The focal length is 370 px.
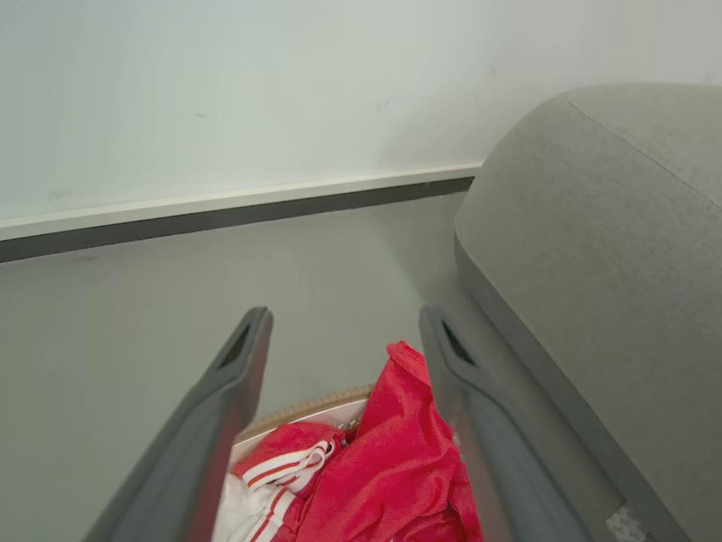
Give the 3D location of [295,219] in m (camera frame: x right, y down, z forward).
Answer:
(-0.125, -0.097, 0.693)

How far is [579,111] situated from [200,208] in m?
0.53

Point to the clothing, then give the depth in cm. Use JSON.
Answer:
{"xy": [398, 466], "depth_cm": 30.3}

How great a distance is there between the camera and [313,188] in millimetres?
659

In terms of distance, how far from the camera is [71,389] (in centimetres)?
40.9

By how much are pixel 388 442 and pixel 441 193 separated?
0.63 m

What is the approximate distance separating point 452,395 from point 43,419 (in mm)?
508

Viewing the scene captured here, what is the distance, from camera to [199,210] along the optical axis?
0.58 m

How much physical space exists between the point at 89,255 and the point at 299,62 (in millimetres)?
429

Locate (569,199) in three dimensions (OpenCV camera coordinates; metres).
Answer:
(0.223, -0.076, 0.408)

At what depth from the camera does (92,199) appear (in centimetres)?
50.2

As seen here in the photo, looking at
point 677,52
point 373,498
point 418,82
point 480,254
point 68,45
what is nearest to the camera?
point 373,498

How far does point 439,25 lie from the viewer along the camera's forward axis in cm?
55.4

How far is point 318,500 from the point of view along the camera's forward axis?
285 mm

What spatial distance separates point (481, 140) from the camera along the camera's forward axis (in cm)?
77.5

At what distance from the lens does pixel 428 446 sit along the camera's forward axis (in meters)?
0.32

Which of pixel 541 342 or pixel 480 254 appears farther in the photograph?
pixel 480 254
